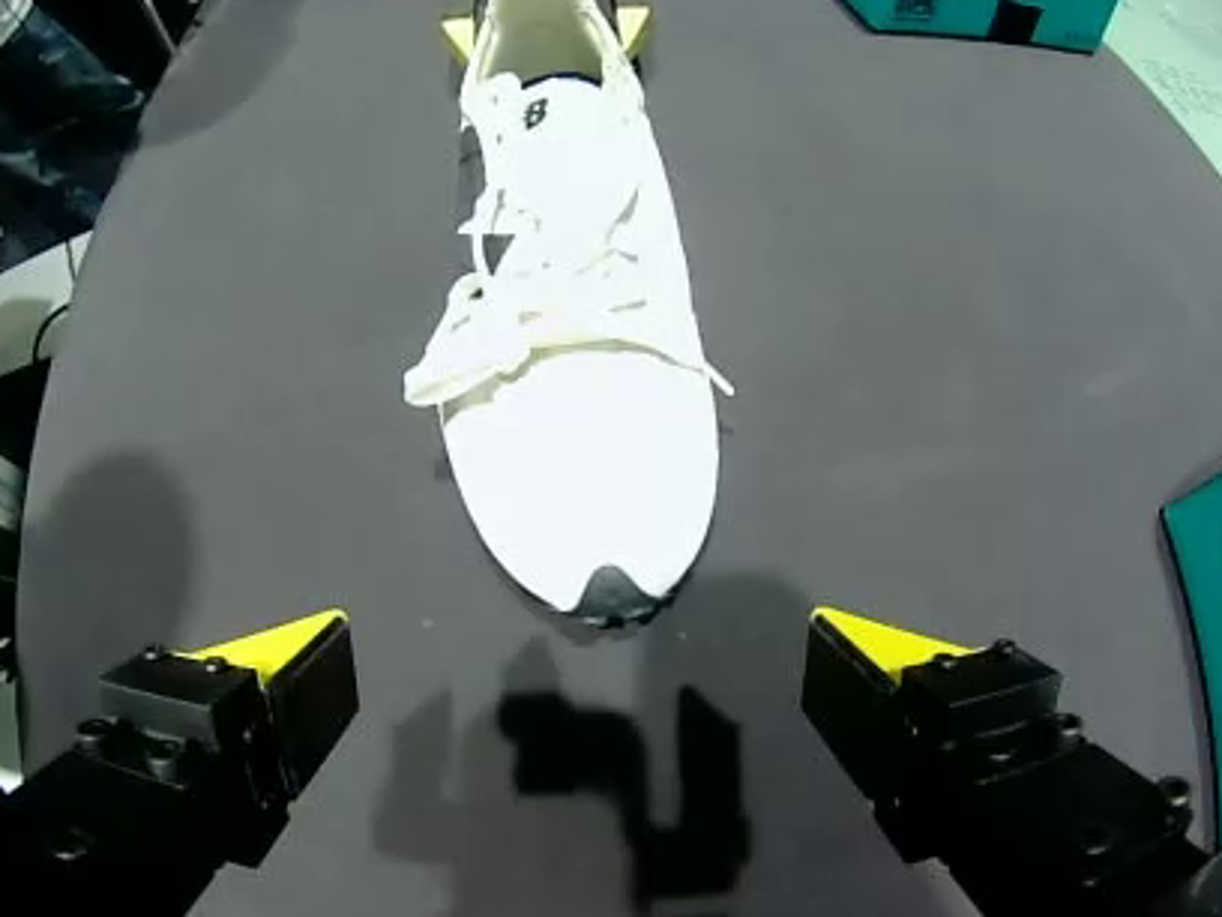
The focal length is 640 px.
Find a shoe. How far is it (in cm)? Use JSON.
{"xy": [561, 373], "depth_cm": 20.8}
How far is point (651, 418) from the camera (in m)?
0.204
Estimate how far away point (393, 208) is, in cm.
33.7
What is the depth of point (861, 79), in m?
0.374
